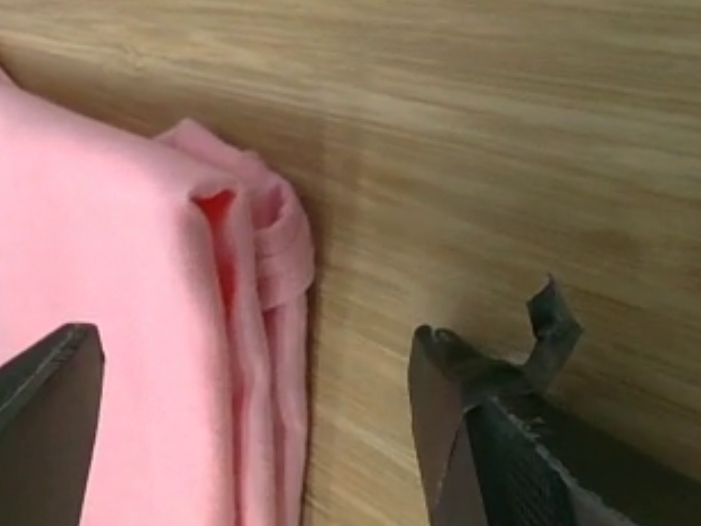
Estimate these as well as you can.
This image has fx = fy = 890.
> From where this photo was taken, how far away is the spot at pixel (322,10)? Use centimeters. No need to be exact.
15 centimeters.
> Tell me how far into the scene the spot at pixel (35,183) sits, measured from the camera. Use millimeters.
205 millimeters.
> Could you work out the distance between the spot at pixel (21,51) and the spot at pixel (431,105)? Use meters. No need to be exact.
0.16 meters.
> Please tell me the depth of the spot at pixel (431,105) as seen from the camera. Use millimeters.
140 millimeters.
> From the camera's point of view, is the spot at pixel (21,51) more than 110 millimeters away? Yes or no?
Yes.
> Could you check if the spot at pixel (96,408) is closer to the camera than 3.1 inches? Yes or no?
No.
